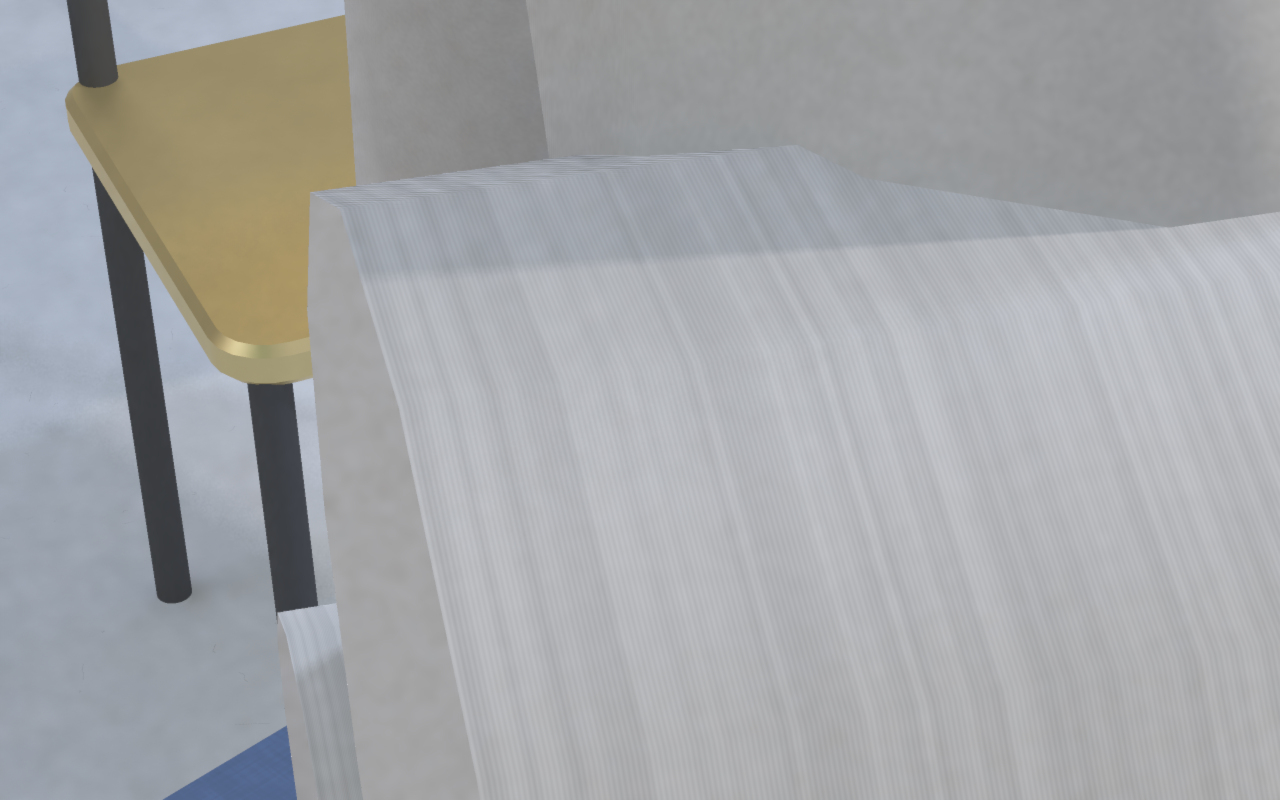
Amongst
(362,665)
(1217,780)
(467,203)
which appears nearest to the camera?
(1217,780)

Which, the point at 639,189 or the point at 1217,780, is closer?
the point at 1217,780

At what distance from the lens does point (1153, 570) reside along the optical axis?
0.173 m

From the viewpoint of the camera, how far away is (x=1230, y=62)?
19.3cm

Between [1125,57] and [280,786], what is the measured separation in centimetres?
66.0

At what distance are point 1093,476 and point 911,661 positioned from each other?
0.017 metres

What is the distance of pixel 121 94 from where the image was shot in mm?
2139

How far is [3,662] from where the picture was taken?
2349mm

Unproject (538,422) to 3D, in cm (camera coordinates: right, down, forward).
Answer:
(-0.6, 0.1, 17.6)

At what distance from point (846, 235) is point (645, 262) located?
1.3 centimetres

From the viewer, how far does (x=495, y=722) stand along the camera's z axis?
166 mm

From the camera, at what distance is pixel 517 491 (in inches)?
6.83

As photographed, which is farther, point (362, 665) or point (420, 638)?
point (362, 665)

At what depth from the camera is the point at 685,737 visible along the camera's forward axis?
0.166 metres

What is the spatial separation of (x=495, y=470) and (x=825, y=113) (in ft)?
0.130

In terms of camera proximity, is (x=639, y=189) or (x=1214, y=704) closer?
(x=1214, y=704)

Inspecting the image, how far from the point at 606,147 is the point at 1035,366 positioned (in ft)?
0.157

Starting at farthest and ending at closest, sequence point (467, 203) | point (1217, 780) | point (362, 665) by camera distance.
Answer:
point (362, 665) → point (467, 203) → point (1217, 780)

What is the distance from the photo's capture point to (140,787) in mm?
2221

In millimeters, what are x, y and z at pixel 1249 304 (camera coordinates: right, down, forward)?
(37, -6, 184)

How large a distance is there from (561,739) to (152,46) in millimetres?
3114

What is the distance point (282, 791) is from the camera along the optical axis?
2.709ft

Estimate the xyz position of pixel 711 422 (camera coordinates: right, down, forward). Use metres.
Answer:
(0.004, 0.001, 0.177)
